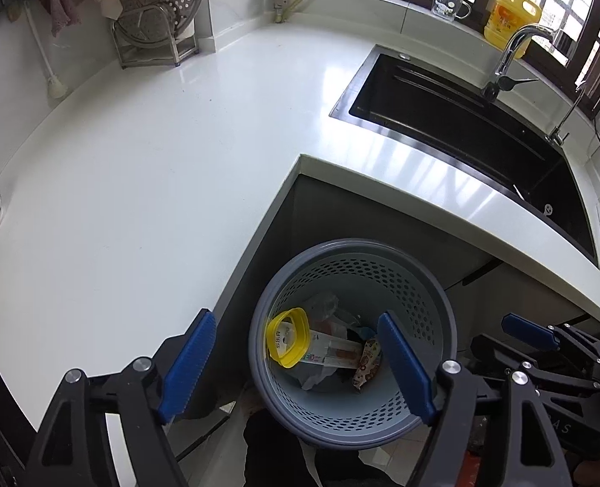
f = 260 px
### At which pixel can you see the grey perforated bin, and how far away, in cm?
(353, 343), 46.4cm

### What's the z-distance of the dark sink @ (468, 129) from the camera (cm)?
57.6cm.

### I'm checking: the white countertop @ (136, 180) further than 15cm from the camera?
Yes.

